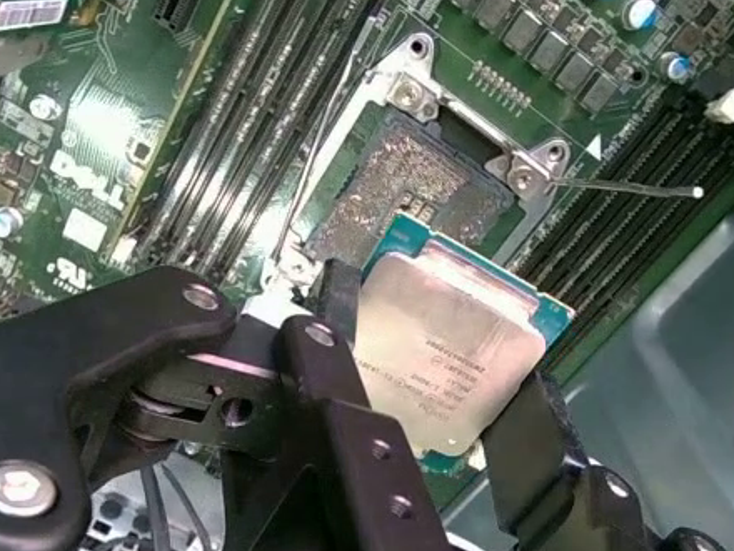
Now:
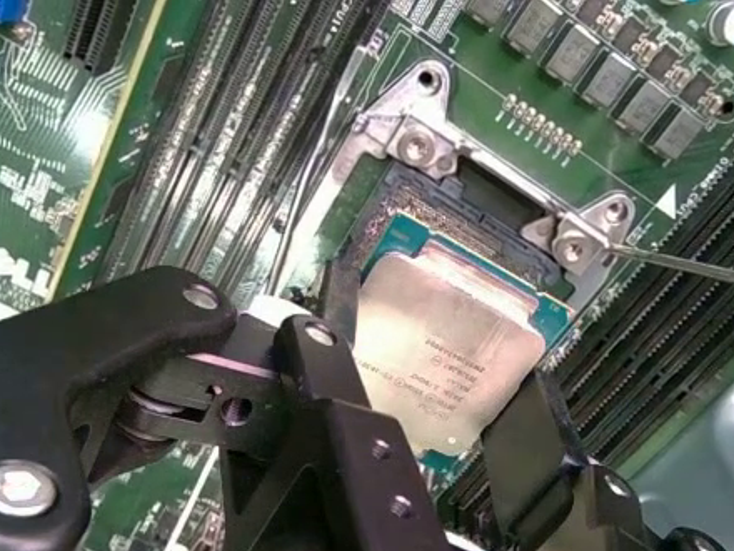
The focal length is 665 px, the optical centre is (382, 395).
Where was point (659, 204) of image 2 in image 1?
[588, 148]
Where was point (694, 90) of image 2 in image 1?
[612, 62]
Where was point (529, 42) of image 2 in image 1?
[492, 22]
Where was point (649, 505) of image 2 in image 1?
[583, 392]
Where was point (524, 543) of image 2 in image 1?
on the gripper
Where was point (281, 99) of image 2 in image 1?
[309, 58]
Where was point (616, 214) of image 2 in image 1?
[556, 155]
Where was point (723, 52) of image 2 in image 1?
[632, 35]
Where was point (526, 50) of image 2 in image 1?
[490, 28]
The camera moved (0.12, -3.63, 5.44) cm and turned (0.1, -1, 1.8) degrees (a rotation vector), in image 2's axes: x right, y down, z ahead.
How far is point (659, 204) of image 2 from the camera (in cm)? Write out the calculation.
In image 1: (588, 148)
Lens distortion: small
With the camera's turn undone = (588, 148) rotated by (-0.1, 1, -1.8) degrees = (593, 141)
Shift in x = 593 - 659 = -66 px
Pixels from centre = 593 - 382 = 211 px
Depth = (focal length * move right - pixels from centre * move ahead) / shift = (665 * 0.12 - 211 * 5.44) / (-66) = (79.8 - 1147.84) / (-66) = -1068.04 / (-66) = 16.2 cm
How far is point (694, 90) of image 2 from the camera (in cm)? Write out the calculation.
In image 1: (612, 62)
Lens distortion: small
With the camera's turn undone = (612, 62) rotated by (-0.1, 1, -1.8) degrees = (614, 54)
Shift in x = 614 - 694 = -80 px
Pixels from centre = 614 - 382 = 232 px
Depth = (focal length * move right - pixels from centre * move ahead) / shift = (665 * 0.12 - 232 * 5.44) / (-80) = (79.8 - 1262.08) / (-80) = -1182.28 / (-80) = 14.8 cm
